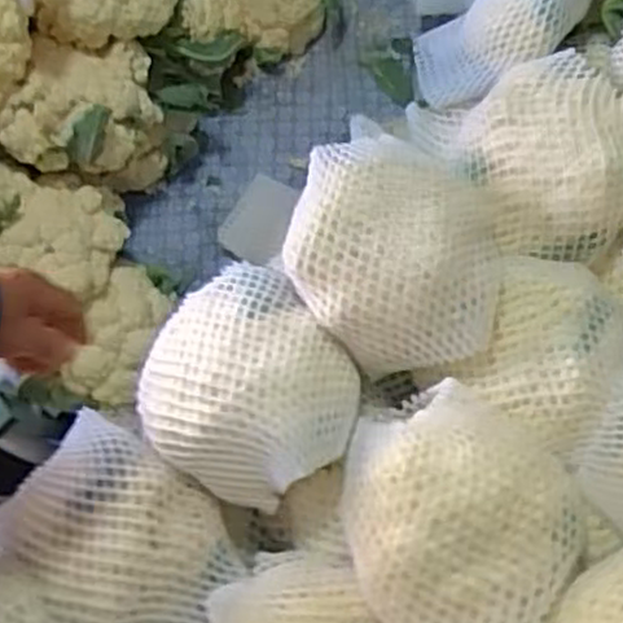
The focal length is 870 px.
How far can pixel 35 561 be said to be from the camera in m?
0.82

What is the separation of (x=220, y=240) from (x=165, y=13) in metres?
0.29

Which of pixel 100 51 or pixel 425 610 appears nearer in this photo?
pixel 425 610

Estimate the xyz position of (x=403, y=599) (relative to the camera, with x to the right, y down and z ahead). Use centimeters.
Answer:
(7.8, 23.3, 75.4)

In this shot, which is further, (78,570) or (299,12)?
(299,12)

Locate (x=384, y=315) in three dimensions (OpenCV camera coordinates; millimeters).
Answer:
(68, 1, 804)

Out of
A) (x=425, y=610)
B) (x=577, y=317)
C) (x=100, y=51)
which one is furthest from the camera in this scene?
(x=100, y=51)

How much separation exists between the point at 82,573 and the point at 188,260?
0.46 metres

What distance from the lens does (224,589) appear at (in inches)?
31.55

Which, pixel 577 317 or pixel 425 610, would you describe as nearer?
pixel 425 610

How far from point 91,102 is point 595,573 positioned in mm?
716

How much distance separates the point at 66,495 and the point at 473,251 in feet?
1.44

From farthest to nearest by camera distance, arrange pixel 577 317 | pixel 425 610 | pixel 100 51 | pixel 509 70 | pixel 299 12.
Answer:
pixel 299 12 > pixel 100 51 > pixel 509 70 > pixel 577 317 > pixel 425 610

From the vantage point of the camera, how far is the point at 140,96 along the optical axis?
1071mm

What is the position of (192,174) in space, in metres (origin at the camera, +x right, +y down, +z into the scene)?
(-0.162, -0.192, 1.196)

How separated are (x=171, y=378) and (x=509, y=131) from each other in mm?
414

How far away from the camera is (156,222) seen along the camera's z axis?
3.896 feet

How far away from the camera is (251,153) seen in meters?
1.20

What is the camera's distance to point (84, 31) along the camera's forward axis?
3.287 feet

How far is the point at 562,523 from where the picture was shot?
0.76 meters

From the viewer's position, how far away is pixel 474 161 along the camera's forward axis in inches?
35.68

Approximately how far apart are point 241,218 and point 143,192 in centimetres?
15.2

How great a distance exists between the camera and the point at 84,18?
3.238 feet
